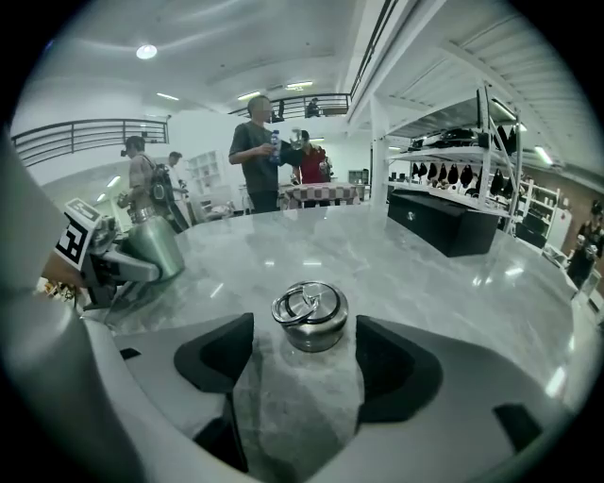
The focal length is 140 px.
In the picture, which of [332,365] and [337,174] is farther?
[337,174]

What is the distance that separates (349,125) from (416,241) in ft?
17.65

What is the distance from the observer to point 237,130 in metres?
0.81

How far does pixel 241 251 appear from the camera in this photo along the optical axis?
0.858 ft

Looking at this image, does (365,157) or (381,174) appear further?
(365,157)

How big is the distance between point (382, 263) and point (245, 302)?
189mm

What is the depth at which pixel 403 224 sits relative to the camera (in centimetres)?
31.1

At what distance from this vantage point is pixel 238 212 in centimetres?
383.0

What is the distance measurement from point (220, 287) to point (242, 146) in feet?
3.46

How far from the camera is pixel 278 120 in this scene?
4.01 metres

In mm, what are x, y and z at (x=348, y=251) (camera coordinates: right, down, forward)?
(78, 9, 231)

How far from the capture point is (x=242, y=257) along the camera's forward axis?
9.55 inches

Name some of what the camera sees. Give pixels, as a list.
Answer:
- lid (310, 316)

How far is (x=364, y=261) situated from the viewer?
0.652 feet

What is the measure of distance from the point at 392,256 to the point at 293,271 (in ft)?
0.52

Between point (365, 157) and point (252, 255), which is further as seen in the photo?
point (365, 157)

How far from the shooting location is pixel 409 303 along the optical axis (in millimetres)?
124

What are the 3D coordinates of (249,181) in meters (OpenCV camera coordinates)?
(-0.410, -0.507, 1.025)
